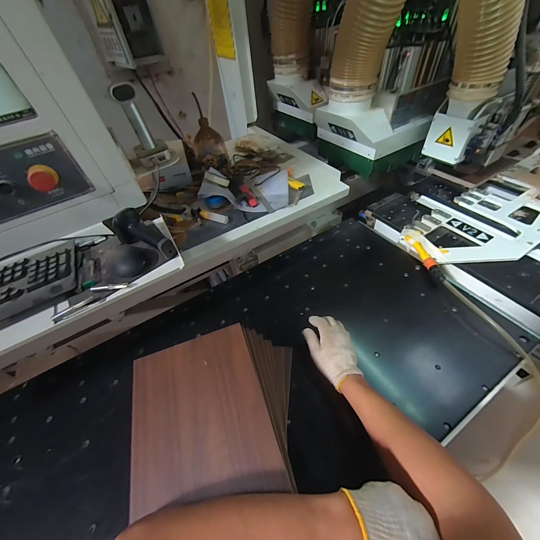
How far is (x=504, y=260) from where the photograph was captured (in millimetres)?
725

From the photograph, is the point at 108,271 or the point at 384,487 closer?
the point at 384,487

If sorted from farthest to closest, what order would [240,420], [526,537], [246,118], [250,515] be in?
[246,118] > [526,537] > [240,420] > [250,515]

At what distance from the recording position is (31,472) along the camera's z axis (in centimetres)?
49.3

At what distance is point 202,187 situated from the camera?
0.79m

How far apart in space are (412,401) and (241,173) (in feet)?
2.80

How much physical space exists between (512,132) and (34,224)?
149.7 centimetres

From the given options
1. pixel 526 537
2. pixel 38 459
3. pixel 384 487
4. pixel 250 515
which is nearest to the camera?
pixel 250 515

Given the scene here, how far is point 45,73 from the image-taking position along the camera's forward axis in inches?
16.50

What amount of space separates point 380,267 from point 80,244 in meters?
0.81

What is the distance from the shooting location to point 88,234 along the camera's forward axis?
23.26 inches

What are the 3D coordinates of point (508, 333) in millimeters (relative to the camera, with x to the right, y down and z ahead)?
(566, 151, 582)

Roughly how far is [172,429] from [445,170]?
1.32 metres

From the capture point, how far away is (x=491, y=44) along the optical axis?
2.220 feet

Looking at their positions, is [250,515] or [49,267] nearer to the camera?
[250,515]

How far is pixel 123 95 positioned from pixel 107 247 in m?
0.35

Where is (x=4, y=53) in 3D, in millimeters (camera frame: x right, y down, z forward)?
(-409, -334, 378)

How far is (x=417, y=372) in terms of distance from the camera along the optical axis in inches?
21.57

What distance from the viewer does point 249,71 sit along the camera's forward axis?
109.3 centimetres

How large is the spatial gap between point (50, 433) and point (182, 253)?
19.26 inches

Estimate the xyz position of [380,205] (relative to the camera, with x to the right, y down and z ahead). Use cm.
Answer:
(43.7, -25.6, 97.2)

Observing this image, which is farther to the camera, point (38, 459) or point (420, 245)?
point (420, 245)

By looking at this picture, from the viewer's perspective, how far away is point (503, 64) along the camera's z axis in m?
0.70
